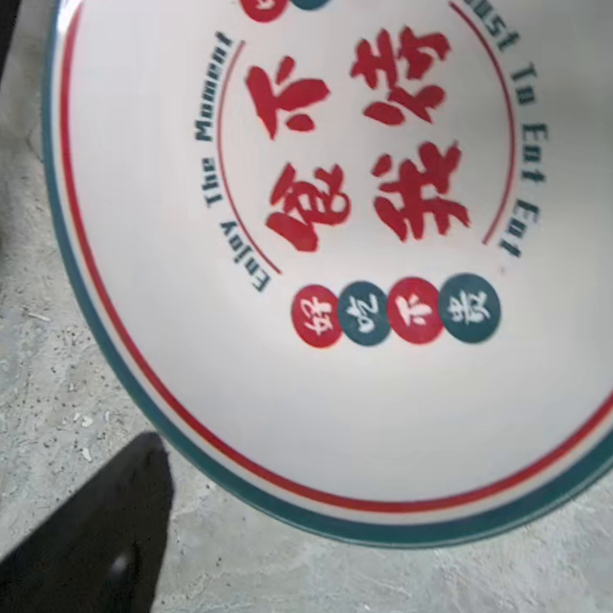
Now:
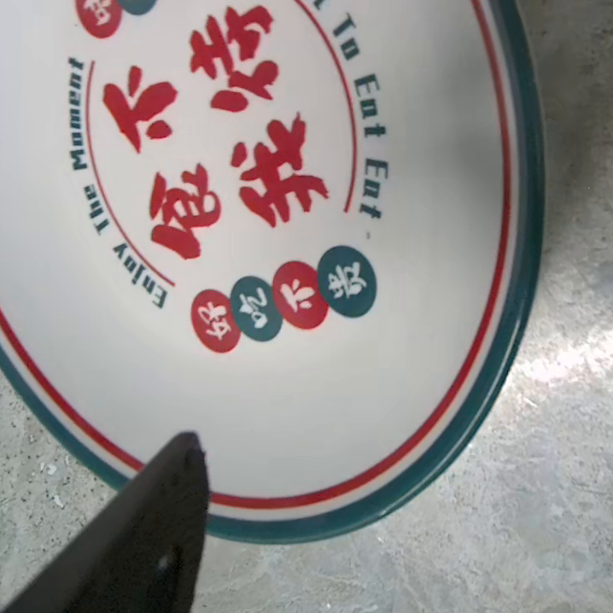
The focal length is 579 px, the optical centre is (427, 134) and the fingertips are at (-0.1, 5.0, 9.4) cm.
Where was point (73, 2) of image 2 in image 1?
out of view
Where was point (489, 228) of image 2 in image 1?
out of view
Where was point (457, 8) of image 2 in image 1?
out of view
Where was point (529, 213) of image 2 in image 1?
out of view
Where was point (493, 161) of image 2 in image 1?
out of view
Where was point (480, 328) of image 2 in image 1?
out of view
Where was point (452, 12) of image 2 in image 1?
out of view
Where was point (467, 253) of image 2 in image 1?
out of view
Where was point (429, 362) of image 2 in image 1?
[544, 404]
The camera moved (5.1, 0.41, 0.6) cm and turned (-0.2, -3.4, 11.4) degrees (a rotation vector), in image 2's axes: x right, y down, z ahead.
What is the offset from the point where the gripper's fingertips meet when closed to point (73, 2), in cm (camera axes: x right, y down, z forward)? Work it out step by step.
In image 1: out of view, so can't triangulate
Depth by eye ≈ 16.9 cm
Right of the camera ≈ -10.4 cm
Down from the camera ≈ -3.6 cm
From the fingertips = (right, down, depth) - fingertips = (-10.4, -3.6, 16.9) - (-0.1, 5.0, 9.4) = (-10.3, -8.6, 7.5) cm
Between the fingers? no
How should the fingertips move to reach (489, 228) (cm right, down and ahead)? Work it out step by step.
In image 1: out of view, so can't triangulate
Depth by eye ≈ 12.5 cm
Right of the camera = (x - centre x) · depth / focal length = (489 - 427) · 12.5 / 579 = 1.3 cm
Down from the camera = (y - centre y) · depth / focal length = (228 - 134) · 12.5 / 579 = 2.0 cm
From the fingertips = (right, down, depth) - fingertips = (1.3, 2.0, 12.5) - (-0.1, 5.0, 9.4) = (1.4, -3.0, 3.1) cm
Between the fingers? no
